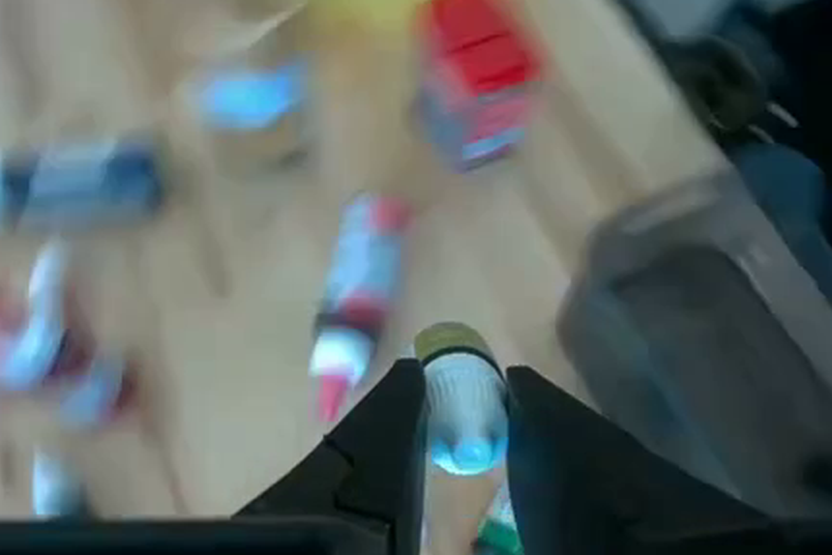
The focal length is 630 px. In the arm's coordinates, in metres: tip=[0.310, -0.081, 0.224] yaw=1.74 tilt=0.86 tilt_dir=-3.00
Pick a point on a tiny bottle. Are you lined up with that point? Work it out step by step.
Tiny bottle: at (461, 397)
Where the gripper would land, going straight down: (464, 389)
Offset right in the picture ≈ 0.000 m
Offset up in the picture ≈ -0.002 m
Picture right, in the arm's axes = (cos(yaw), sin(yaw)) = (cos(1.74), sin(1.74)) = (-0.168, 0.986)
Picture up, in the arm's axes = (-sin(yaw), cos(yaw)) = (-0.986, -0.168)
Move = offset right × picture right + offset up × picture up = 0.000 × (-0.168, 0.986) + (-0.002) × (-0.986, -0.168) = (0.002, 0.000) m
New position = tip + move = (0.310, -0.081) + (0.002, 0.000) = (0.312, -0.081) m
Length of the move = √(0.002² + 0.000²) = 0.002 m
Lined up (within 0.02 m)? 0.002 < 0.02, so yes
